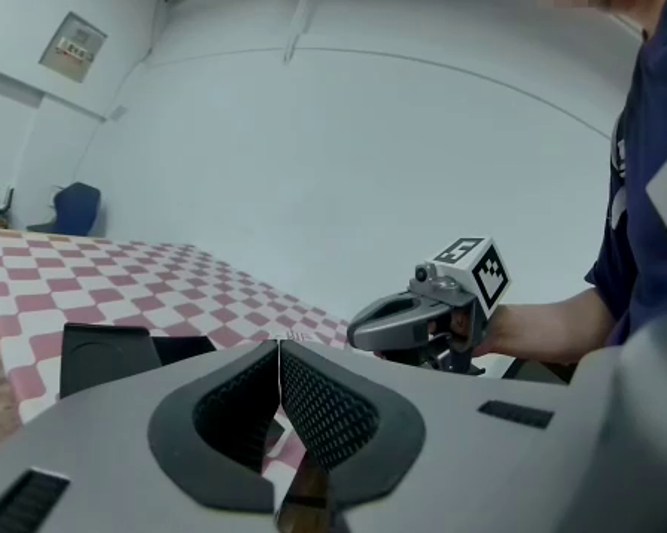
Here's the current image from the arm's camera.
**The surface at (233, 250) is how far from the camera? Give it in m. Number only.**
1.122

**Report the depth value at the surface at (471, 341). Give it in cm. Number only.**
24.2

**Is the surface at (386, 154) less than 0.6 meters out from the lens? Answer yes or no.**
no

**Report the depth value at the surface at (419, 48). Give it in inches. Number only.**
35.4

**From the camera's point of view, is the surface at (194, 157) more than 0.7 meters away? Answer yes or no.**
yes

